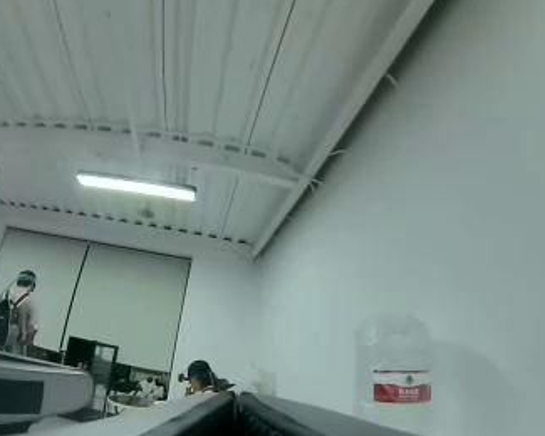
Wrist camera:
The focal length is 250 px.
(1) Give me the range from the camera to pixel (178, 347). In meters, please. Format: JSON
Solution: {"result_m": 3.00}
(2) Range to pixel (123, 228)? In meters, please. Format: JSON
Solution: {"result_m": 3.62}
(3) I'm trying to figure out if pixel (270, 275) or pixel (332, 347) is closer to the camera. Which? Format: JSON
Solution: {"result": "pixel (332, 347)"}
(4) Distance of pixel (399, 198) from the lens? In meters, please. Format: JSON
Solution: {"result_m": 1.28}
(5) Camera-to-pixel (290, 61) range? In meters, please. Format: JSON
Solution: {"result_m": 1.63}
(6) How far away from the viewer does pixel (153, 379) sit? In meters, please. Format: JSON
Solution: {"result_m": 2.82}
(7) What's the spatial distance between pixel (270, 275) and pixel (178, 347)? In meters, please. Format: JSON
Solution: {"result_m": 1.64}
